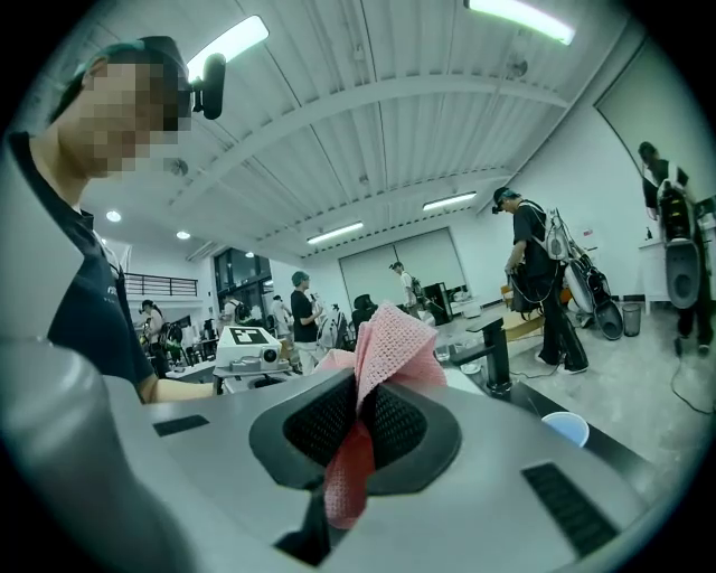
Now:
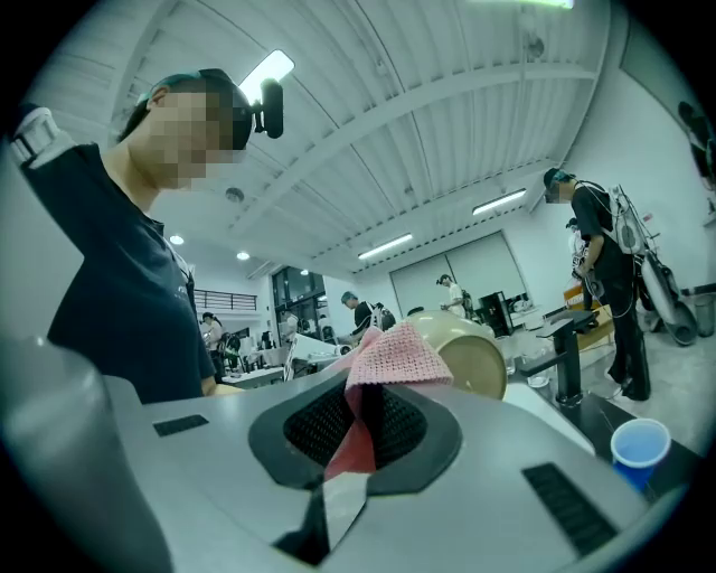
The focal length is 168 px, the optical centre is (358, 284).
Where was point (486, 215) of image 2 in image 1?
[435, 211]
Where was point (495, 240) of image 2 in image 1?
[441, 235]
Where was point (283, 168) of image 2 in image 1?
[234, 141]
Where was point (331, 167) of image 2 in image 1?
[287, 145]
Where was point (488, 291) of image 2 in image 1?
[430, 281]
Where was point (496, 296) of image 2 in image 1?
[437, 286]
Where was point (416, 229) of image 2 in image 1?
[368, 218]
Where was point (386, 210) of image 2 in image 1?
[339, 197]
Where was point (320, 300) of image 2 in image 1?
[266, 285]
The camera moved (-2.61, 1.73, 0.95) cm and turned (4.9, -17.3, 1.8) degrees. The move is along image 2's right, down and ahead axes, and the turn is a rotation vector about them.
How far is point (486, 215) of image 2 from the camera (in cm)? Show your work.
Match in image 1: (435, 211)
Lens distortion: too large to triangulate
Depth by eye ~ 345.4 cm
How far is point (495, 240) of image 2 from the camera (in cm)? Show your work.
Match in image 1: (441, 235)
Lens distortion: too large to triangulate
Depth by eye ~ 363.6 cm
